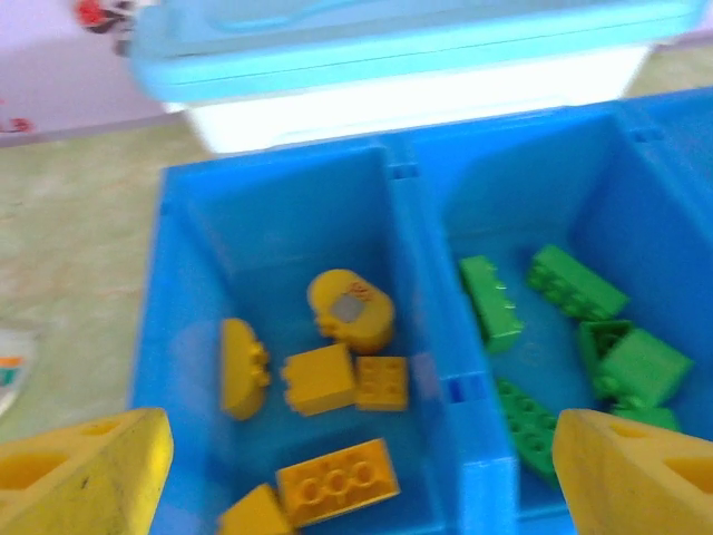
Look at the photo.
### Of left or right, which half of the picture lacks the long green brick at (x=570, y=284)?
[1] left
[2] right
[1] left

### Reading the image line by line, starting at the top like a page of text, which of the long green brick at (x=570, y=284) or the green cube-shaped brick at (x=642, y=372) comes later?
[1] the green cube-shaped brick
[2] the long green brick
[1] the green cube-shaped brick

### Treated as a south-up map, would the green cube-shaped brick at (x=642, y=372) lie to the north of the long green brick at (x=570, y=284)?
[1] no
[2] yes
[2] yes

